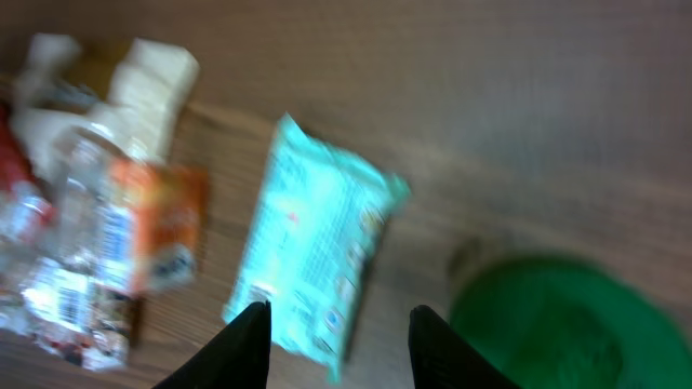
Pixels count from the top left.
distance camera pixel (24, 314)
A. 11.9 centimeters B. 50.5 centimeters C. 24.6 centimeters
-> C
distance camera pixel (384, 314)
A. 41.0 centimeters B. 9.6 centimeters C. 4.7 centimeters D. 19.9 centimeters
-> D
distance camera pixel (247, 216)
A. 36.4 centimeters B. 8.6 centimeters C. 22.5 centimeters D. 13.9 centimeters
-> C
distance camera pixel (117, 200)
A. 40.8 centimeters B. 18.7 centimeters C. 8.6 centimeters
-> B
